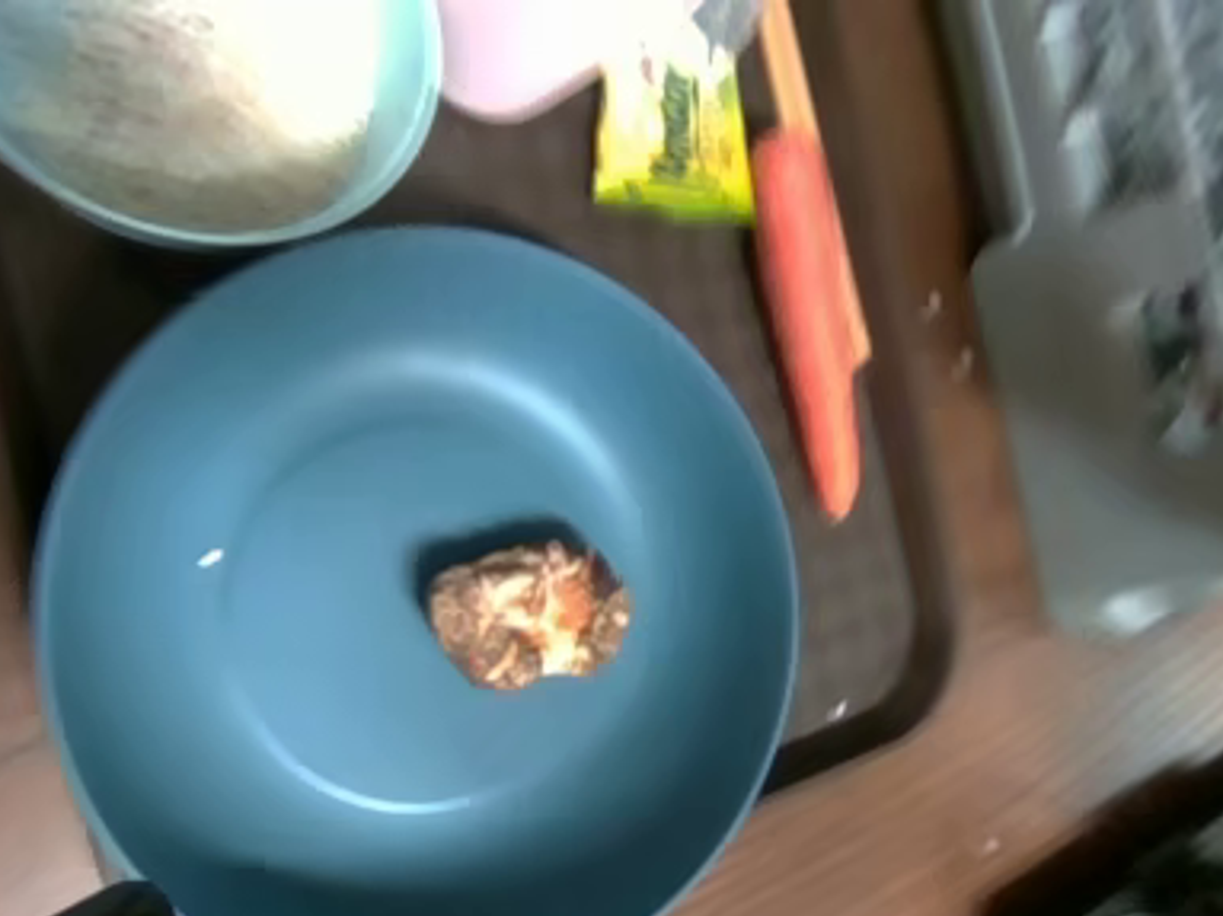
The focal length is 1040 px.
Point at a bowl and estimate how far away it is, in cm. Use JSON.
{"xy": [413, 400], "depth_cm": 30.2}
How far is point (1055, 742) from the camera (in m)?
0.446
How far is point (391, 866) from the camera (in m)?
0.292
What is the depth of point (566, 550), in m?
0.309
